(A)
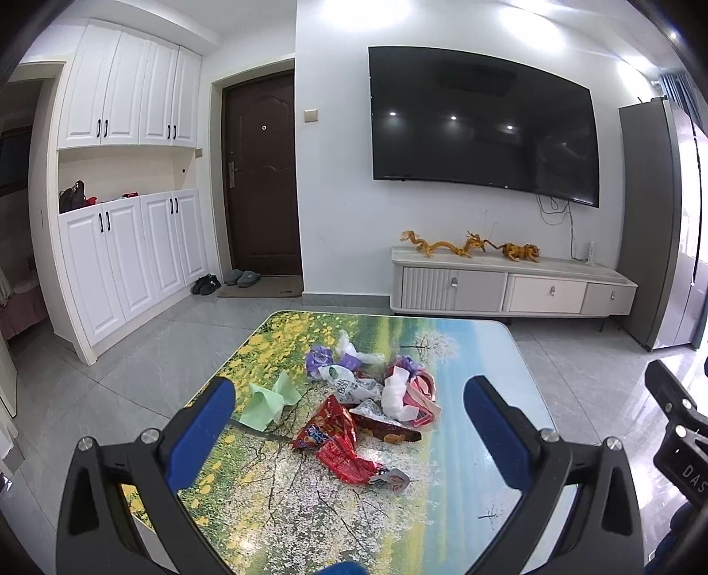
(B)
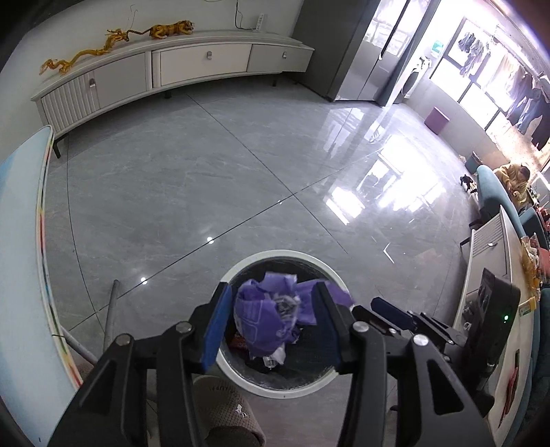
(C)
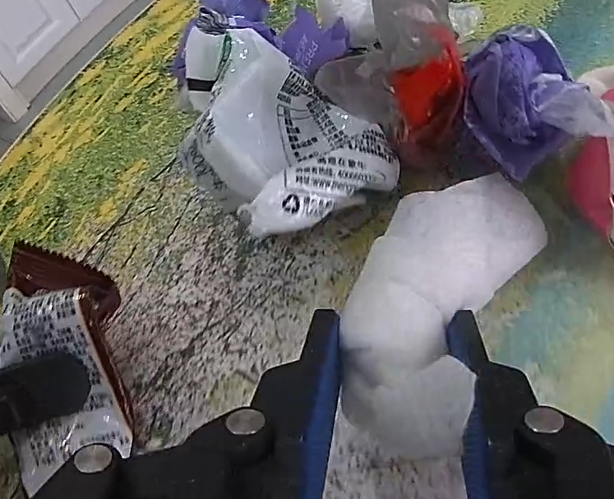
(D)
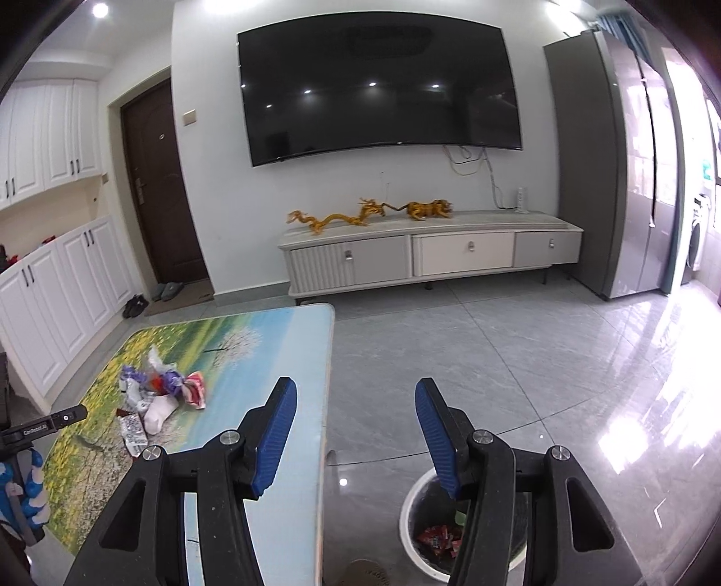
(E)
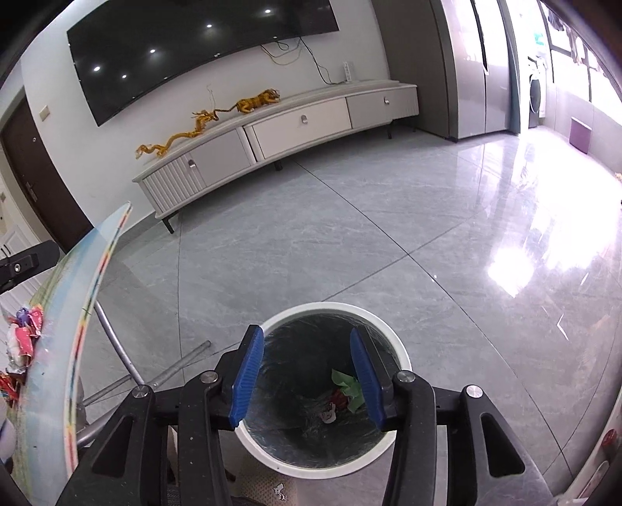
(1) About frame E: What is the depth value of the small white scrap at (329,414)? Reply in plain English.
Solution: The depth is 424 mm.
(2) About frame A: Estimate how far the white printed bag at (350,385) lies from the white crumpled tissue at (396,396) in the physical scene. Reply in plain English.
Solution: The distance is about 67 mm.
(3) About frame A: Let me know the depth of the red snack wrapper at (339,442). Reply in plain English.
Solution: Roughly 293 mm from the viewpoint.
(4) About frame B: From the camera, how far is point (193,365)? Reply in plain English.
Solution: The camera is 63 mm from point (193,365).
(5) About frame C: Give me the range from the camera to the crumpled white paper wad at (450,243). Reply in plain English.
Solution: Its depth is about 117 mm.
